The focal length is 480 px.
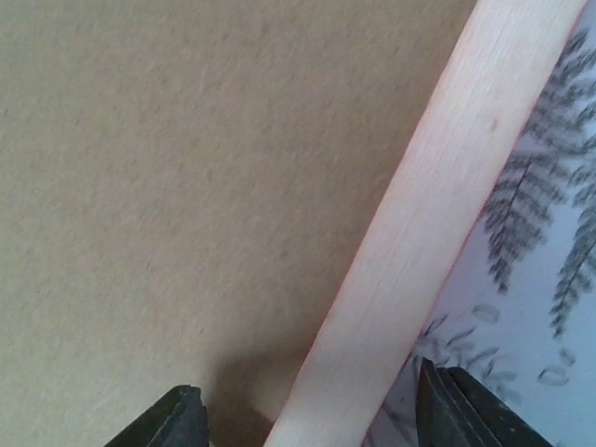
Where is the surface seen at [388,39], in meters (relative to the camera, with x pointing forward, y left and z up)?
(0.093, -0.017, 0.035)

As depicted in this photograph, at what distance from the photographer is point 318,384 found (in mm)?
82

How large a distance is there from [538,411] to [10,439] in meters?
0.119

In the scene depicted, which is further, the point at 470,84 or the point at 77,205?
the point at 77,205

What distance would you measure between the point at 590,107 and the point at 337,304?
62 millimetres

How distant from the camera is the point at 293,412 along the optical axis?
0.083 meters

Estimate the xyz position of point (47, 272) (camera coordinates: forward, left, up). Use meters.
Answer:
(0.113, 0.059, -0.012)

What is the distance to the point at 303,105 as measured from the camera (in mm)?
97

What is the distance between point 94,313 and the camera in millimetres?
109

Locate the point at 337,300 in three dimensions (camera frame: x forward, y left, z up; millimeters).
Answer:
(82, -7, -13)

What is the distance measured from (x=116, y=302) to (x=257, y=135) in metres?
0.049

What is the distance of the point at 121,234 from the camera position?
0.353ft

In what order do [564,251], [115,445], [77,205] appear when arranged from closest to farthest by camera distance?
[115,445] < [564,251] < [77,205]

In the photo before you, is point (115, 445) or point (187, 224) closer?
point (115, 445)

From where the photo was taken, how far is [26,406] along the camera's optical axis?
4.44 inches

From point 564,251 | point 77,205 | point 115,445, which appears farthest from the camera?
point 77,205

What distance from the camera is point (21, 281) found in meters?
0.115

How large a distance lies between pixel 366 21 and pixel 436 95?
0.083 feet

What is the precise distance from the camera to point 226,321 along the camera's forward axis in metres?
0.099

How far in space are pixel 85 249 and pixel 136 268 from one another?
0.57 inches

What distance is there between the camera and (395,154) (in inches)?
3.58

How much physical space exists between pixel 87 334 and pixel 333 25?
86 mm

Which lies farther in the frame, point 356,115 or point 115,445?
point 356,115
